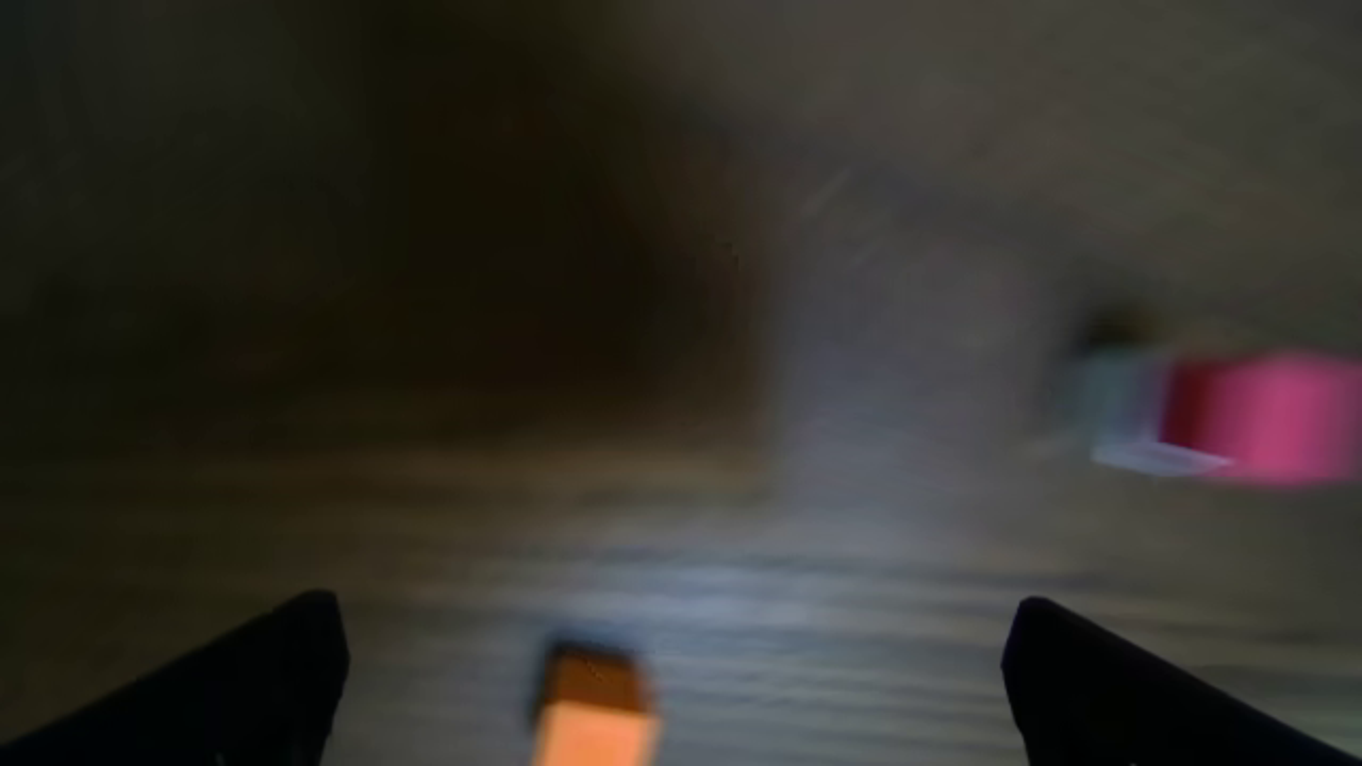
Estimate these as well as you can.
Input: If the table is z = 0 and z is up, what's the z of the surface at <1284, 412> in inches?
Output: 1.5 in
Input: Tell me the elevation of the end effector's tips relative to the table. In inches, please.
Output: 3.3 in
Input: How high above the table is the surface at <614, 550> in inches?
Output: 0.0 in
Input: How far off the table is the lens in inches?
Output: 6.9 in
